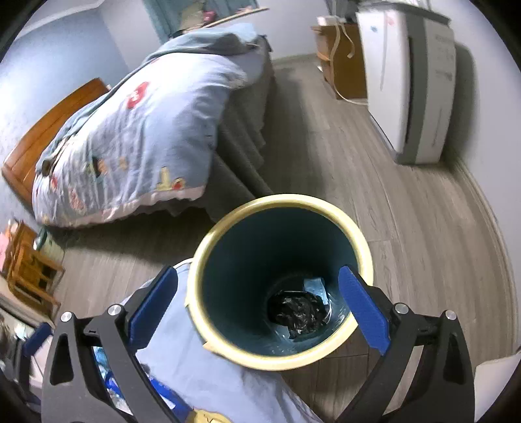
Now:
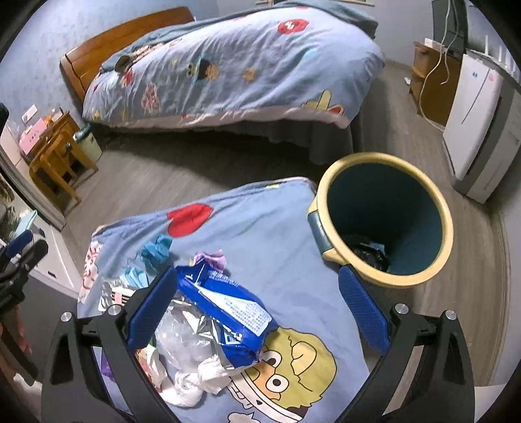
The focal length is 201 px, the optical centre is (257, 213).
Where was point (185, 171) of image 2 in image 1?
[128, 257]
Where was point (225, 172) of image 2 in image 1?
[158, 249]
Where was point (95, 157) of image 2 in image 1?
[58, 258]
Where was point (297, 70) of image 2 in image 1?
[144, 151]
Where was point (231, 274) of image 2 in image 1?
[151, 368]
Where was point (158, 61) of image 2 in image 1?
[67, 163]
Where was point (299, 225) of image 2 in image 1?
[185, 318]
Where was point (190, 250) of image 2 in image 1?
hidden
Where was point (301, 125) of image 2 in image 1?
hidden
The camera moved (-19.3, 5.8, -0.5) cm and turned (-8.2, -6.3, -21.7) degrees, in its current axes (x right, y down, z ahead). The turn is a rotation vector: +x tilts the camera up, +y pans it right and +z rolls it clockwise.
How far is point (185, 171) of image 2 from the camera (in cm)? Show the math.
In image 1: (128, 257)
Lens distortion: too large to triangulate
Depth by eye ≈ 80.8 cm
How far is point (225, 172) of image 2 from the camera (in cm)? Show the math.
In image 1: (158, 249)
Lens distortion: too large to triangulate
Depth by eye ≈ 75.6 cm
